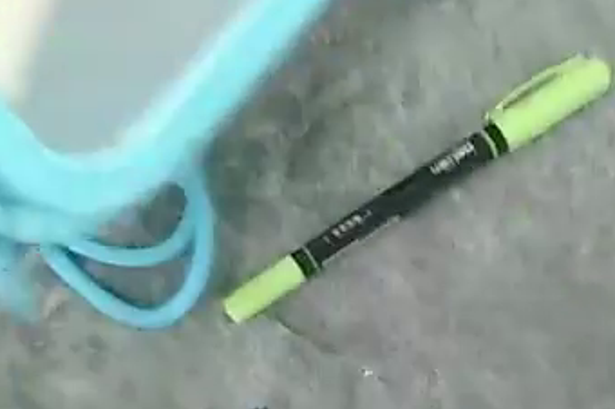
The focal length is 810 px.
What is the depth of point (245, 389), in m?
0.26
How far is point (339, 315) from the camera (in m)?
0.26
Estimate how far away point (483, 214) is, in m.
0.26
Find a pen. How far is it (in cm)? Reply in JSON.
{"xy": [568, 85], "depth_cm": 26.1}
